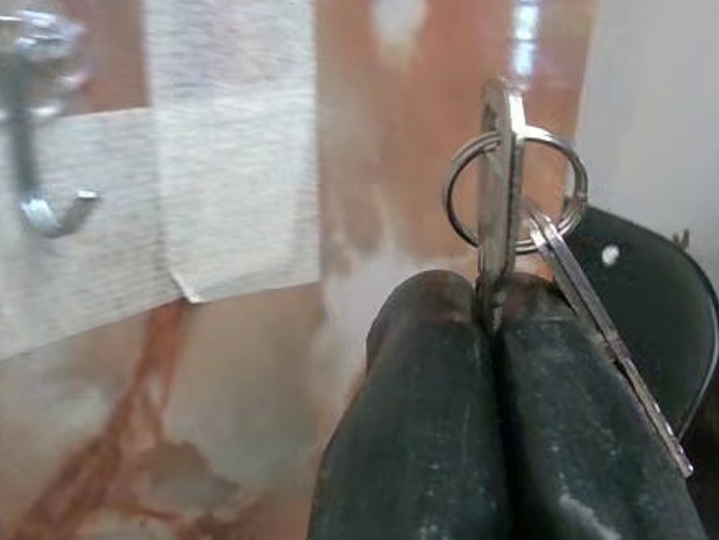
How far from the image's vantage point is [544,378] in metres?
0.063

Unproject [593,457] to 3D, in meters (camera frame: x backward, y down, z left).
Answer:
(-0.055, 0.016, -0.020)

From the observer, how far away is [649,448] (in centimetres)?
5.8

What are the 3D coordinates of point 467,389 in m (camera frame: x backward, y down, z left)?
(-0.063, 0.011, -0.010)

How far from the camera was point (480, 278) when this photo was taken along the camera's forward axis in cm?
8.4

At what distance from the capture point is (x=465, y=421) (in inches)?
2.33

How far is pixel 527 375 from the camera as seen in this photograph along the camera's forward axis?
0.064m

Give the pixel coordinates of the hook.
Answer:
(22, 115)

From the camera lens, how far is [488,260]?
0.083 metres

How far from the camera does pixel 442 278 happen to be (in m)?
0.089

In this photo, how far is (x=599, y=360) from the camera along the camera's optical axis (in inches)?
2.67
